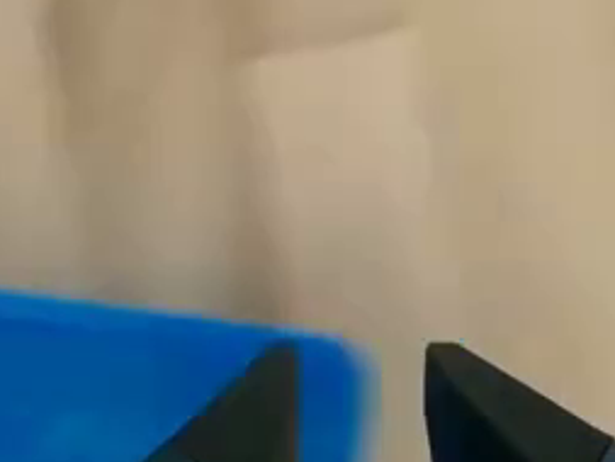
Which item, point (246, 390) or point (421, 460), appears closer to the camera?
point (246, 390)

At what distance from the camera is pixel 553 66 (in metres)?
0.198

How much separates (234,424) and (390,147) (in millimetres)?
131

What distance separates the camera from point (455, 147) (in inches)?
7.80

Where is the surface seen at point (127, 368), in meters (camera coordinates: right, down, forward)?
(-0.045, 0.035, 0.199)

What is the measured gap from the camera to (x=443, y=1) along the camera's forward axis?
200 mm

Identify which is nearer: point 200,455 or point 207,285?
point 200,455

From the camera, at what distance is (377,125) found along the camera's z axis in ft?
0.655

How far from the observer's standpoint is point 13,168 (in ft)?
0.672

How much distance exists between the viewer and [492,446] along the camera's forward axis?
0.080 m

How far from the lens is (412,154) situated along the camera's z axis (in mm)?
199

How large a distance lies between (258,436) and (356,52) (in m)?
0.142

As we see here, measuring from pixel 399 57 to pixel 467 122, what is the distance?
2.4 cm

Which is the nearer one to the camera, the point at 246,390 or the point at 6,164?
the point at 246,390

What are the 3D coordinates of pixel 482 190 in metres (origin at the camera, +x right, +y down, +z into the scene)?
(0.043, -0.010, 0.197)

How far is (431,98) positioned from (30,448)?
0.444ft

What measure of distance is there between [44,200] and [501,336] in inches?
4.77

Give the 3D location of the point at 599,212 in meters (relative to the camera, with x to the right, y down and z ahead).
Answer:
(0.072, -0.004, 0.195)

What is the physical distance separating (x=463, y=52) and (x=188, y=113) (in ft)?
0.234

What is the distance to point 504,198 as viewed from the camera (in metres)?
0.197

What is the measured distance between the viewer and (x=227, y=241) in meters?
0.200
